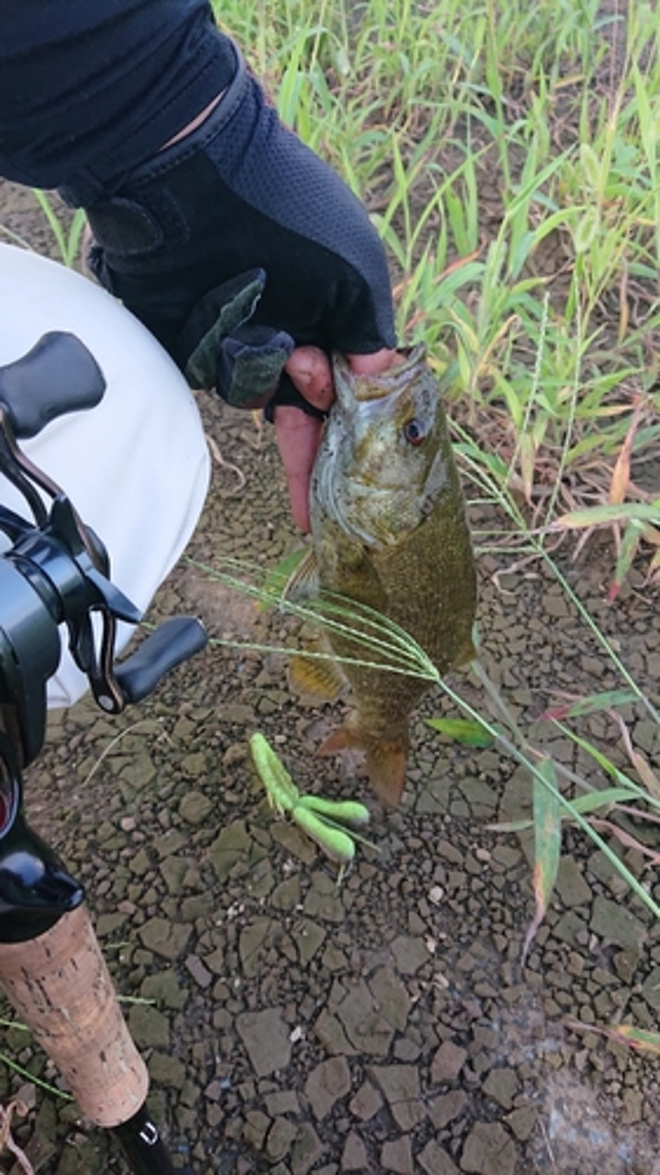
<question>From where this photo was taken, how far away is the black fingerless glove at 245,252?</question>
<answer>about 67.0 cm</answer>
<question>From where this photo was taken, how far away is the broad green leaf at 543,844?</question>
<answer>about 64.8 cm</answer>
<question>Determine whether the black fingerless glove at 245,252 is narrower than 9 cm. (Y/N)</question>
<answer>N</answer>
